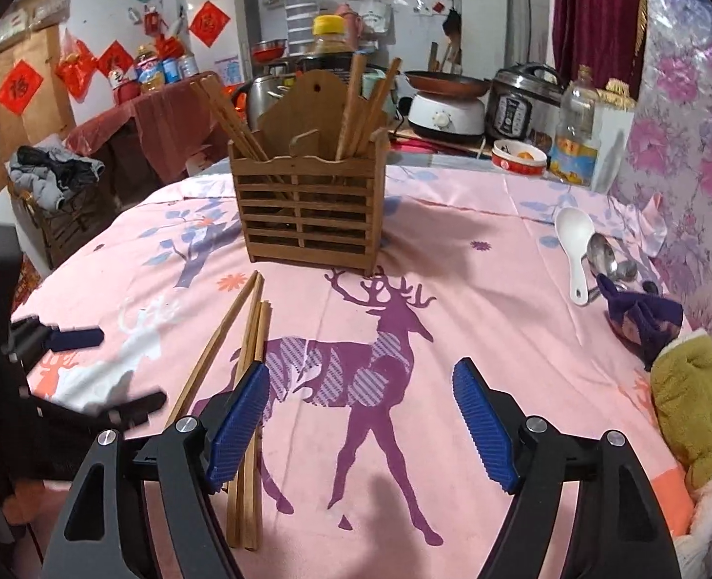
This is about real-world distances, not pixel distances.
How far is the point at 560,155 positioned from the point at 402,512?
2.220 feet

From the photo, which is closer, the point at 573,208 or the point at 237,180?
the point at 237,180

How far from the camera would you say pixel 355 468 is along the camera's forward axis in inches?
6.12

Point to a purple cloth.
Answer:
(644, 315)

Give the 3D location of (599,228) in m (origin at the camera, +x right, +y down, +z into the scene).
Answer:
(0.399, -0.100, 0.365)

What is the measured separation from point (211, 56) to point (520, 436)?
276.7cm

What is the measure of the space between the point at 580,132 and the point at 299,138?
0.587 meters

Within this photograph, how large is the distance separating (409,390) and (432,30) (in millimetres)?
2427

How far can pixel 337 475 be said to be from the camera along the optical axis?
0.152m

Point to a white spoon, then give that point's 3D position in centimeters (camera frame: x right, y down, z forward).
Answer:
(573, 237), at (29.7, -7.0, 32.8)

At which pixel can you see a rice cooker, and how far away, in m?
(522, 101), 0.580 m

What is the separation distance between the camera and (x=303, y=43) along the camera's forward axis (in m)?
1.529

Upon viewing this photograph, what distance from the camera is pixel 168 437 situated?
64mm

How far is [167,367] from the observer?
209 millimetres

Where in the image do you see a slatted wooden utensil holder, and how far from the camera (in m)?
(308, 208), 0.270 m

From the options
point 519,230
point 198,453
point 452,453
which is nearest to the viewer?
point 198,453

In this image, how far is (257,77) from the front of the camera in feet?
2.652

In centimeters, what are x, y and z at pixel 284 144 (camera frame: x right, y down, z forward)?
(-7.7, -15.5, 28.9)

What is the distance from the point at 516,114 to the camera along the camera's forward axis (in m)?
0.610

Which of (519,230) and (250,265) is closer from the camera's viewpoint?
(250,265)

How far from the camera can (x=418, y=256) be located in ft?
1.024
